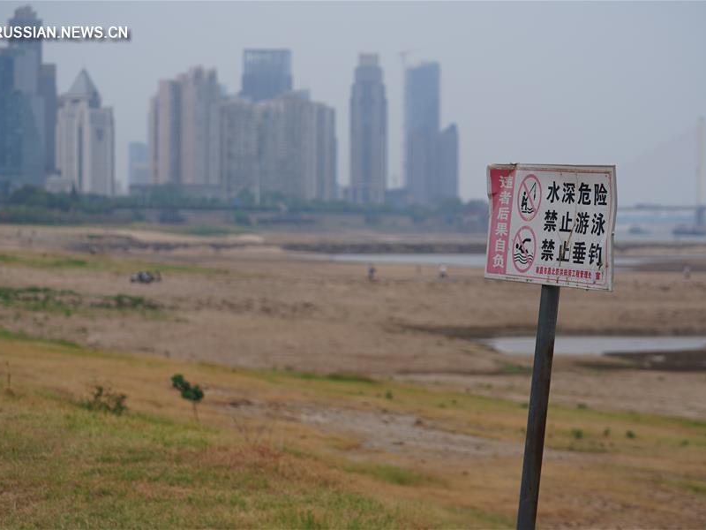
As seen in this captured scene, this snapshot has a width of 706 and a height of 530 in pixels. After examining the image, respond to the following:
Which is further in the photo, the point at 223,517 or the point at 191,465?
the point at 191,465

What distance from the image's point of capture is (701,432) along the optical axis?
22.9m

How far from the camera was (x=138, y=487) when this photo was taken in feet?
31.2

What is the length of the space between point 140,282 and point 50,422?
3866cm

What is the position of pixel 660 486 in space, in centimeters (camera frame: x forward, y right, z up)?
(1614, 493, -354)

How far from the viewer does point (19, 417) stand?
38.0 ft

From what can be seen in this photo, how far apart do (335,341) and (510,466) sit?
20.0 m

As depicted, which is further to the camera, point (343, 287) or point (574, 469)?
point (343, 287)

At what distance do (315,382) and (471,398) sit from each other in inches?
158

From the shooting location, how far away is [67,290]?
141 ft

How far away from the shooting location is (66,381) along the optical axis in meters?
16.6

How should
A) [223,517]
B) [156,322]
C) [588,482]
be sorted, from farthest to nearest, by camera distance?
[156,322], [588,482], [223,517]

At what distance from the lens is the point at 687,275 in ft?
228

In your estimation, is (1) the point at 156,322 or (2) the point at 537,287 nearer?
(1) the point at 156,322

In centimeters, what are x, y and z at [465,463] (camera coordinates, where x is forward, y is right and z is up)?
(1685, 188, -331)

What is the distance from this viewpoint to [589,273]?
250 inches

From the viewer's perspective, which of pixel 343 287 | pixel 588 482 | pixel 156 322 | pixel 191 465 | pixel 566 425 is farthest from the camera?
pixel 343 287

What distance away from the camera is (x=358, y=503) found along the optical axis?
33.7 feet

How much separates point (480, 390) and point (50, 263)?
106 ft

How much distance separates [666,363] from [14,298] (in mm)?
23867

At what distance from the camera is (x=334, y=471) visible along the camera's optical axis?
1243 cm

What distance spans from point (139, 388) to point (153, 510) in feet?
32.4

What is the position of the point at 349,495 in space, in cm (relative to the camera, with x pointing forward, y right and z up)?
(1064, -3, -243)
